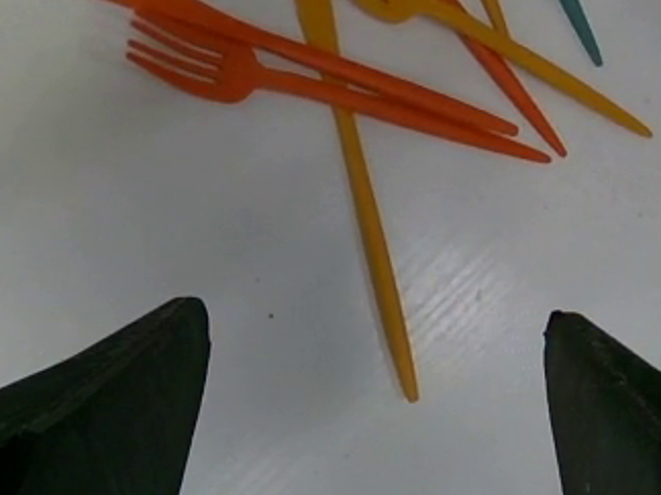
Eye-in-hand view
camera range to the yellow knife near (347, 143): 11.8 inches
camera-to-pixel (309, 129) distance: 11.7 inches
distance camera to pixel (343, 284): 12.0 inches
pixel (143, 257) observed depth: 10.9 inches
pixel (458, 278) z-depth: 12.7 inches
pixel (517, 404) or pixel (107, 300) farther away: pixel (517, 404)
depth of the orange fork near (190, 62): 11.0 inches
